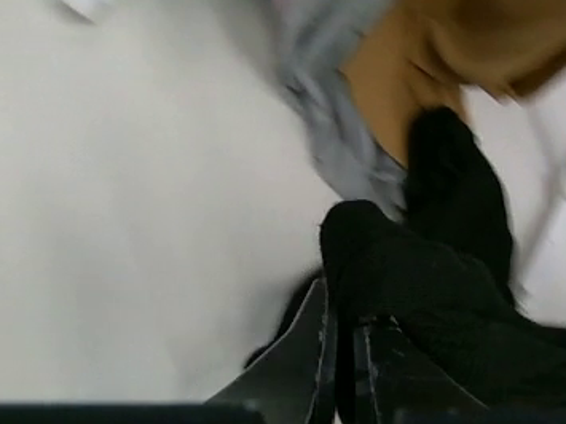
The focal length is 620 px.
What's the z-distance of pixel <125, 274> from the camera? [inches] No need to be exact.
18 in
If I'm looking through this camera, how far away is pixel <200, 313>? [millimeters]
462 mm
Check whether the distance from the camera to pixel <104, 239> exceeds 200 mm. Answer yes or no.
Yes
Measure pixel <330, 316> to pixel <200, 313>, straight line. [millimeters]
358 mm
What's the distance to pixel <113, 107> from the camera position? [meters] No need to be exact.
0.50 m
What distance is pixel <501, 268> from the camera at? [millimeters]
555 mm
